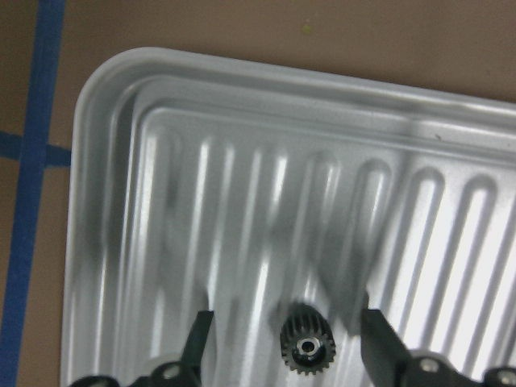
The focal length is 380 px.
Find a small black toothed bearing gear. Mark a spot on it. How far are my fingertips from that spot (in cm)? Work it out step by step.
Where the fingertips would meet: at (287, 328), depth ≈ 16.0 cm
Small black toothed bearing gear: at (307, 342), depth ≈ 14.9 cm
Forward = object depth - fingertip depth = 14.9 - 16.0 = -1.1 cm
Right of the fingertips ≈ 0.7 cm
Down from the fingertips ≈ 0.2 cm
Straight-line distance = √(forward² + right² + down²) = √((-1.1)² + 0.7² + 0.2²) = 1.3 cm
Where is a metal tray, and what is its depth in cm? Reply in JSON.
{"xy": [243, 189], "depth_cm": 14.6}
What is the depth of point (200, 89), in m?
0.138
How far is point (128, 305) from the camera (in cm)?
15.7
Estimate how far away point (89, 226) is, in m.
0.145
